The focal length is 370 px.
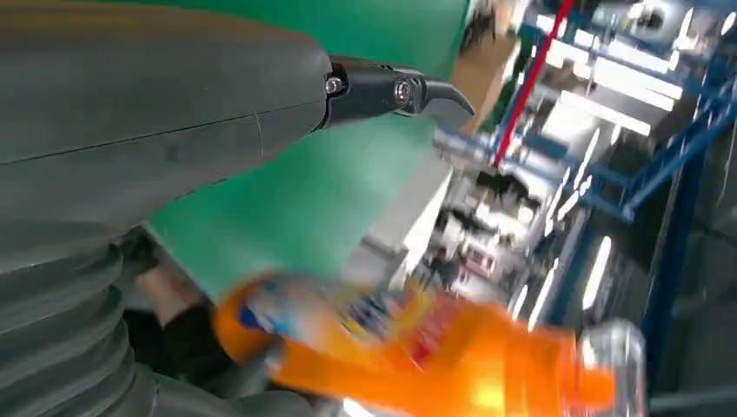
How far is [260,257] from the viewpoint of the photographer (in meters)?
0.518

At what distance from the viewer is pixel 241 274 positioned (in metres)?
0.491

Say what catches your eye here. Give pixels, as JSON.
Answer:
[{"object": "bottle", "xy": [418, 348]}]

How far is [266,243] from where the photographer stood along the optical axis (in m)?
0.514
